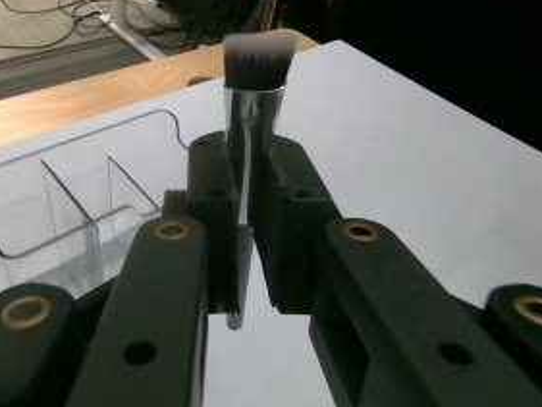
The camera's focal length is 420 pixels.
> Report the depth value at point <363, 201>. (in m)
0.405 m
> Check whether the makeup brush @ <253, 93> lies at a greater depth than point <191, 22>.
no
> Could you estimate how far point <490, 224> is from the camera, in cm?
42.5 cm
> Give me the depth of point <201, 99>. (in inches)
18.5 in
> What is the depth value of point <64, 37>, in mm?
1790 mm
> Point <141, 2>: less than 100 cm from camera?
no
